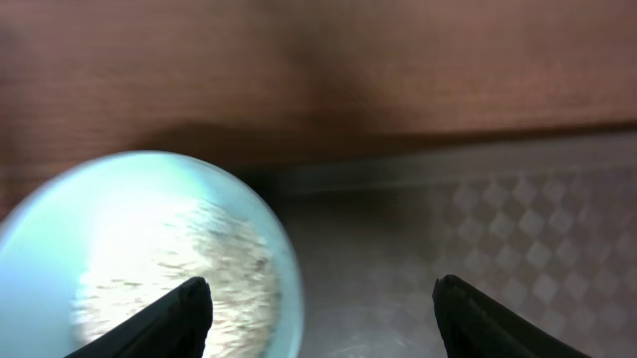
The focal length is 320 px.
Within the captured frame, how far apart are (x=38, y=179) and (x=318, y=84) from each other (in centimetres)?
16.1

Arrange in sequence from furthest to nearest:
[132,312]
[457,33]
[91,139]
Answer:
[457,33]
[91,139]
[132,312]

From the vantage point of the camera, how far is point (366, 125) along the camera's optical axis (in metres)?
0.186

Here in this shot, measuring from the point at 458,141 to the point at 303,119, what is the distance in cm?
9.1

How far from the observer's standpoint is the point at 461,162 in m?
0.184

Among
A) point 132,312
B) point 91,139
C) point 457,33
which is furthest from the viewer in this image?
point 457,33

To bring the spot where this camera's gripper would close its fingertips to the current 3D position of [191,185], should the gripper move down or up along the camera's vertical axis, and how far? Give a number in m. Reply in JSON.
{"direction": "up", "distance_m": 0.031}

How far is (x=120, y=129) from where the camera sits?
7.00 inches

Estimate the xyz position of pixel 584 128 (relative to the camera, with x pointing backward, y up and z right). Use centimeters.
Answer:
(-19.3, 3.1, 15.9)

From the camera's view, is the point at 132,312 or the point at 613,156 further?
the point at 613,156

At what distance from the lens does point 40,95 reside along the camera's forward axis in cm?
17.8

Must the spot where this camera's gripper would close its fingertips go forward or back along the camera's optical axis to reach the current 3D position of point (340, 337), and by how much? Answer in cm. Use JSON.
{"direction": "forward", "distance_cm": 7.0}

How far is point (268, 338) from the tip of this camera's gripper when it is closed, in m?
0.075

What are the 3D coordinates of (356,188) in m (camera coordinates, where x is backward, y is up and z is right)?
(-0.179, -0.005, 0.020)

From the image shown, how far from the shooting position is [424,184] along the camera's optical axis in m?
0.182

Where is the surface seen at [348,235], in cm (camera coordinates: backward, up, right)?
(-17.5, -3.0, 1.5)

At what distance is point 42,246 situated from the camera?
0.133 m

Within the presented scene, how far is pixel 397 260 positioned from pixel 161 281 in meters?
0.120

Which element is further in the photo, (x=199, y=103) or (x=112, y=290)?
(x=199, y=103)

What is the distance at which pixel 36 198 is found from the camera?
12.7 centimetres

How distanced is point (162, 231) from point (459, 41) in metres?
0.202

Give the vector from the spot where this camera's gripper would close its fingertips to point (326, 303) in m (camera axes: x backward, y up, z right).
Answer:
(-0.073, -0.031, 0.004)

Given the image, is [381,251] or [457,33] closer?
[381,251]

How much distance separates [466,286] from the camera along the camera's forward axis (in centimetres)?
8.3

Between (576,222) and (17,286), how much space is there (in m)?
0.273

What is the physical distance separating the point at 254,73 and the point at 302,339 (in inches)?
5.85

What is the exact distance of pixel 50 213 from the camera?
0.431ft
